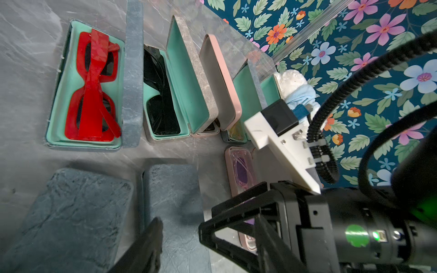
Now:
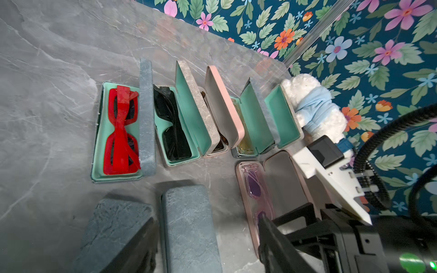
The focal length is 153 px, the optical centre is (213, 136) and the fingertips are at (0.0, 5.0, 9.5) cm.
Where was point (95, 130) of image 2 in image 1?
[56, 78]
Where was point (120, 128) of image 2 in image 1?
[93, 82]
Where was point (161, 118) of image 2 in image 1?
[146, 84]
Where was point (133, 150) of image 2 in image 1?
[110, 113]
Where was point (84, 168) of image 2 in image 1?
[34, 126]
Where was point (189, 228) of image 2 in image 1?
[175, 212]
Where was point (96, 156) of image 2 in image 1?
[54, 113]
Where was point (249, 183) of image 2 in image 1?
[237, 169]
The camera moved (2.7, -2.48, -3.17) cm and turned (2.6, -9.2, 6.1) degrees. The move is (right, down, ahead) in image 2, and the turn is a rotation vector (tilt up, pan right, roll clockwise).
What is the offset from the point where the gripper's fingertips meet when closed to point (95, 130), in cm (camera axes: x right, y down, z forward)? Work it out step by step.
In image 1: (56, 78)
Lens distortion: small, but non-square pixels can throw off triangulation
Depth ≈ 22.4 cm
Right of the camera = (x - centre x) × depth / focal length = (95 - 213) × 22.4 / 153 = -17.3 cm
Down from the camera = (y - centre y) × depth / focal length = (130 - 136) × 22.4 / 153 = -0.9 cm
From the fingertips = (right, down, depth) - fingertips = (-17.3, -0.9, 22.4) - (0.0, 5.0, 9.5) = (-17.3, -5.9, 12.9) cm
Between the fingers? no
